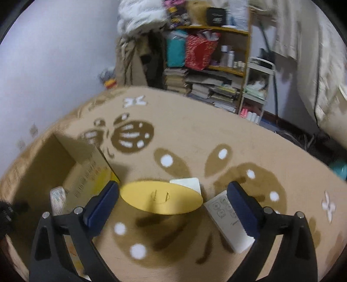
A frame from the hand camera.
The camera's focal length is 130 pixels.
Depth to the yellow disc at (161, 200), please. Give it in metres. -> That's 0.188 metres.
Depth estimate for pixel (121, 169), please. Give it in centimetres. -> Around 25.9 centimetres.
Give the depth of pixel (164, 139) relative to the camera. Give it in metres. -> Its depth is about 0.313 metres.
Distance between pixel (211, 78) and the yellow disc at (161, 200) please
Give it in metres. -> I'd say 1.059 metres.
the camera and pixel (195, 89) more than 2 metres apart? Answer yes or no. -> No
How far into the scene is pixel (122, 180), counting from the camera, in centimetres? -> Approximately 24.2 centimetres.
